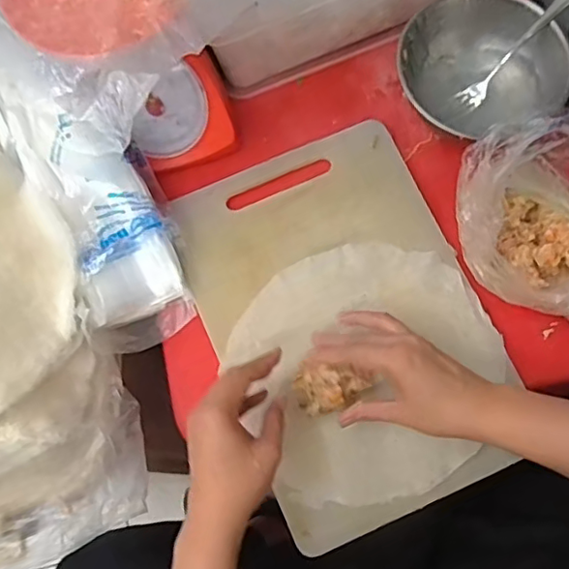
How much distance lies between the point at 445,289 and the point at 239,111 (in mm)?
317

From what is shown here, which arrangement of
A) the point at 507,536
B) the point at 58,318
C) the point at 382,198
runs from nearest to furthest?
the point at 507,536, the point at 58,318, the point at 382,198

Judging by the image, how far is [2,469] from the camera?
20.85 inches

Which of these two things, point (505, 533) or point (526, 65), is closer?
point (505, 533)

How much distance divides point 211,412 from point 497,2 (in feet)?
1.66

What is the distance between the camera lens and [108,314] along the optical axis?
581 millimetres

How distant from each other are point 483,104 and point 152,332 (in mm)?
426

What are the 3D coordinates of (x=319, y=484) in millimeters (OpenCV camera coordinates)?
(34, 190, 516)

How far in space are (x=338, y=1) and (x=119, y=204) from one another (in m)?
0.31

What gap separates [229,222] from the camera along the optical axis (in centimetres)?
61.7

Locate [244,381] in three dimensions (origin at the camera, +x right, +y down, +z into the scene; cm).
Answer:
(-3.0, 8.1, 46.2)

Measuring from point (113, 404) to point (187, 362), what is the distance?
8.2 cm

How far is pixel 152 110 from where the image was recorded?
0.64 meters

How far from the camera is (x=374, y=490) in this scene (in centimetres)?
50.7

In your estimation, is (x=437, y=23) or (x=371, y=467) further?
(x=437, y=23)

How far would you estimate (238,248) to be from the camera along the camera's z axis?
608mm

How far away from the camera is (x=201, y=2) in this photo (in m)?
0.54

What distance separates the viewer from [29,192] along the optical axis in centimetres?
59.8

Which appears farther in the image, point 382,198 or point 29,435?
point 382,198

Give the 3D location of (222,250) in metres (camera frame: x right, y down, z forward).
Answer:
(-0.059, -0.030, 0.608)

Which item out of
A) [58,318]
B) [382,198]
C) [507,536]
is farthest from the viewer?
[382,198]

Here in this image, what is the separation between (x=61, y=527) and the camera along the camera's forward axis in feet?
1.76

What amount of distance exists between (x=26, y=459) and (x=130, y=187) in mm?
274
